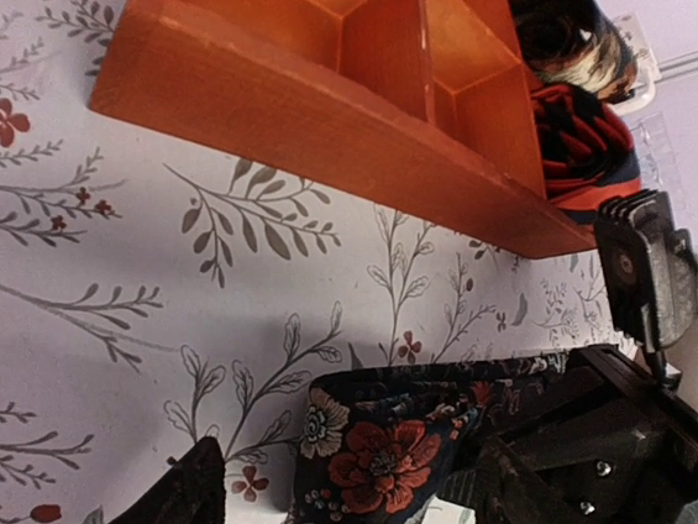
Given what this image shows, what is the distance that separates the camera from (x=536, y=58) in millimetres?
196

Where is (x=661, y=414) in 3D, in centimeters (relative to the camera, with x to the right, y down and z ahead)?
(11.8, 5.9, 12.3)

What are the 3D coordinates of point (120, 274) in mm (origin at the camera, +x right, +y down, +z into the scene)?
(-62, 4, 103)

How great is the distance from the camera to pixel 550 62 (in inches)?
7.51

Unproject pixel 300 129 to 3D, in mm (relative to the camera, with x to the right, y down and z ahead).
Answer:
(-14, -37, 114)

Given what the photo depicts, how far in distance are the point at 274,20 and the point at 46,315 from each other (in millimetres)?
132

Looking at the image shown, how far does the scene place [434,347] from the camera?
0.186 metres

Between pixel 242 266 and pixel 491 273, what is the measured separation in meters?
0.153

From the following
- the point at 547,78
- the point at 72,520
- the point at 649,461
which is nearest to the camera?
the point at 72,520

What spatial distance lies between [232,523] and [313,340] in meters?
0.067

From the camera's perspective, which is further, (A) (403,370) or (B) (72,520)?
(A) (403,370)

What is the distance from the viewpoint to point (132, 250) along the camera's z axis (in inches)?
4.16

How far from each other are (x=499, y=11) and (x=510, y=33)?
0.020 meters

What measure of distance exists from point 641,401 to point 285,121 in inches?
6.37

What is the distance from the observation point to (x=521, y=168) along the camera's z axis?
18.7 centimetres

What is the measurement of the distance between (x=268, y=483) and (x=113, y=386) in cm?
5.9

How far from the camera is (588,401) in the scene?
147 mm

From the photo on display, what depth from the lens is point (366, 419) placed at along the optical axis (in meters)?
0.108

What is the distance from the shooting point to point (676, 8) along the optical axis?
0.448 m

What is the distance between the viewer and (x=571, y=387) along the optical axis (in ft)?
0.507

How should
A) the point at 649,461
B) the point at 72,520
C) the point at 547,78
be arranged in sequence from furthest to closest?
1. the point at 547,78
2. the point at 649,461
3. the point at 72,520

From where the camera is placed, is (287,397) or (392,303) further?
(392,303)

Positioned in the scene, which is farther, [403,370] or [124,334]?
[403,370]
